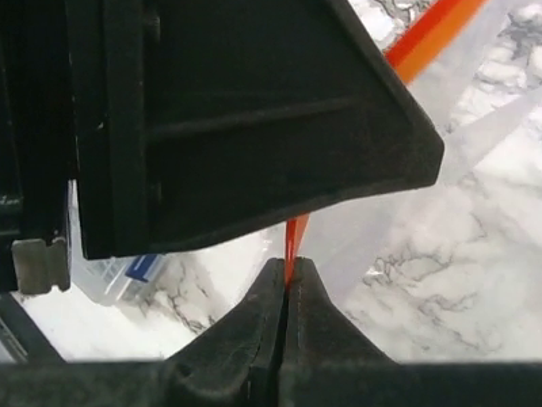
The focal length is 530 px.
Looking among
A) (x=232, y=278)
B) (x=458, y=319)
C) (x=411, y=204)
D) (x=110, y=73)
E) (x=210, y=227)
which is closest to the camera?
(x=110, y=73)

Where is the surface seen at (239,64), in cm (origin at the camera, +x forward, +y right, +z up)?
(9.5, -0.5, 2.4)

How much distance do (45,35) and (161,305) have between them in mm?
346

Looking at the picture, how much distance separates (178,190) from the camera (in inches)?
3.90

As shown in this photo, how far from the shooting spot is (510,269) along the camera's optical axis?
0.975ft

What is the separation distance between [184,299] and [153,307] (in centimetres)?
2.8

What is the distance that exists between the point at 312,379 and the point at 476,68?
0.357 meters

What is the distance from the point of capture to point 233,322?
0.325 feet

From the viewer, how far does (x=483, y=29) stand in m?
0.355

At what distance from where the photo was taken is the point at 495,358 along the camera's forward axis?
28.6 centimetres

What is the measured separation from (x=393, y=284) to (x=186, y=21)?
0.269 m

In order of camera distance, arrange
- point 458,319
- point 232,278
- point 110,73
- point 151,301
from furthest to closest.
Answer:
point 151,301 → point 232,278 → point 458,319 → point 110,73

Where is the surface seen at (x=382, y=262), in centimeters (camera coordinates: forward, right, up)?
(33.5, 7.2, -3.8)

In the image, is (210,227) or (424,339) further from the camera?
(424,339)

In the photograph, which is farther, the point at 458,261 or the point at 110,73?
the point at 458,261

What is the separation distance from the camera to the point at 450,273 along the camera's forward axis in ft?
1.026

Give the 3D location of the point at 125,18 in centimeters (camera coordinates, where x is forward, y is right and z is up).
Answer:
(7.3, -1.9, 2.5)

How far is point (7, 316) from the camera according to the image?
47.8cm

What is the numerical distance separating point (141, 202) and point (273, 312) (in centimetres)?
3.4

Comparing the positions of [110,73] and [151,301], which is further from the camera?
[151,301]

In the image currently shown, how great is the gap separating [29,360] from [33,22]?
0.437m

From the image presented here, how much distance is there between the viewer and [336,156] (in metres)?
0.113

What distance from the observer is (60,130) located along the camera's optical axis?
0.085 metres
